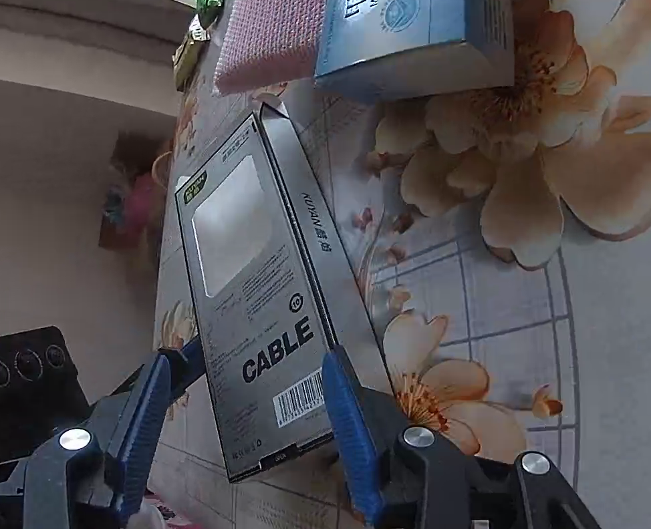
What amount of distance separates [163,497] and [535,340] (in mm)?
362

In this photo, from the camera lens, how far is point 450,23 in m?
0.102

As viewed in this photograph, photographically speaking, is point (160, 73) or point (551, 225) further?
point (160, 73)

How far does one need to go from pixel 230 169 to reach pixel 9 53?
1.218 meters

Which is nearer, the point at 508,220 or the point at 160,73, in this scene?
the point at 508,220

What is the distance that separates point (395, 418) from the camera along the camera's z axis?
0.093m

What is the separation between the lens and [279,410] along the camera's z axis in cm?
15.2

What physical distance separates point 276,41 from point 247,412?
173 millimetres

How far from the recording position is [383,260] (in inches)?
6.45

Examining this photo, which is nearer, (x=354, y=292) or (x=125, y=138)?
(x=354, y=292)

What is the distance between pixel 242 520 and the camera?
21.2 cm

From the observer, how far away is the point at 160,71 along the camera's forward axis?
3.793 ft

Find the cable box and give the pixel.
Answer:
(254, 300)

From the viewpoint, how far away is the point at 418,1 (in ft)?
0.368

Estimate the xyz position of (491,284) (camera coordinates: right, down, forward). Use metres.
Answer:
(0.052, 0.006, 0.120)

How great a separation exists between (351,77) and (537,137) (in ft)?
0.235

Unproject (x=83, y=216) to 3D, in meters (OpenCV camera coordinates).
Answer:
(-0.953, -0.193, 1.415)

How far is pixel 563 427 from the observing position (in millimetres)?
90
